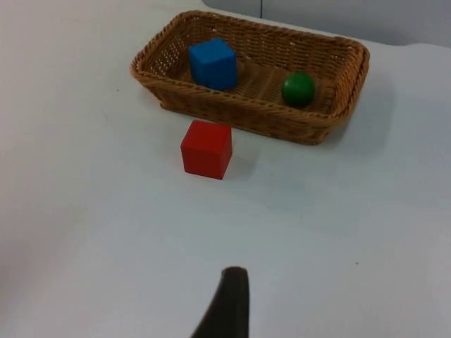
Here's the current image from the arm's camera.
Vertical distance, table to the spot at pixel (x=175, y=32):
0.06 meters.
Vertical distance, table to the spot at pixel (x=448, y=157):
0.00 meters.
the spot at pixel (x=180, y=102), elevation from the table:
0.03 meters.
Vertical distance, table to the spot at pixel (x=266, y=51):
0.03 meters.
